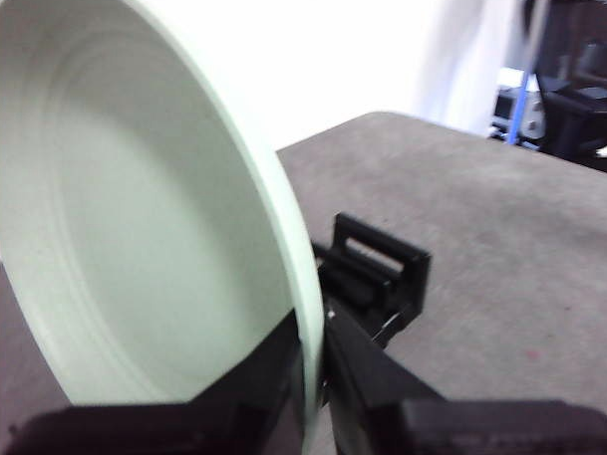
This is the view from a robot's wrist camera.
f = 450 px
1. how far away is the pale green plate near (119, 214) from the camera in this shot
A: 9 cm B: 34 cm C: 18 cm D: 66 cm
C: 18 cm
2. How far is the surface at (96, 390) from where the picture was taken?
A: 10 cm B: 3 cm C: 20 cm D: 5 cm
C: 20 cm
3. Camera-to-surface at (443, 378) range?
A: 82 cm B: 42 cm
B: 42 cm
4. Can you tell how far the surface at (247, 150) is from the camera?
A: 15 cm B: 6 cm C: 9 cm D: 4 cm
C: 9 cm
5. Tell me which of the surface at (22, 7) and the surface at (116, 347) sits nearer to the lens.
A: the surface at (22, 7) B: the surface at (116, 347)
A: the surface at (22, 7)
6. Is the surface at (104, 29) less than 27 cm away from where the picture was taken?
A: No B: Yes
B: Yes
